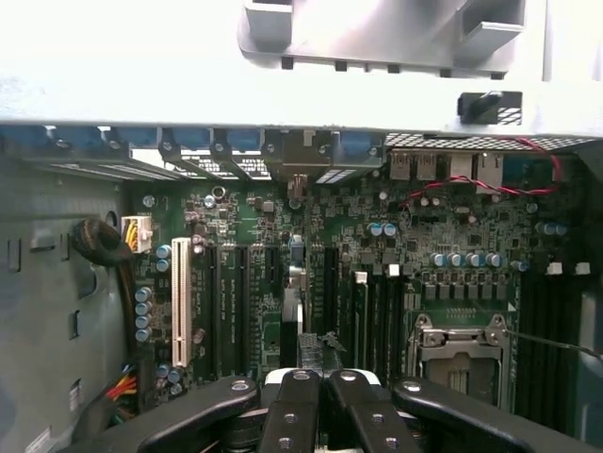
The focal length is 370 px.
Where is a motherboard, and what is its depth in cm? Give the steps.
Pixel: (399, 269)
Opposite edges: (137, 277), (520, 286)
Size in pixels = √((520 - 137)² + (286 - 277)²) = 383 px
Actual size ≈ 27.3 cm
Distance from the camera = focal length · actual size / size in pixels = 370 · 27.3 / 383 = 26.4 cm
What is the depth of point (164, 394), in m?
0.258
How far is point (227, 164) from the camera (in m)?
0.163
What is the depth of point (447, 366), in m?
0.266
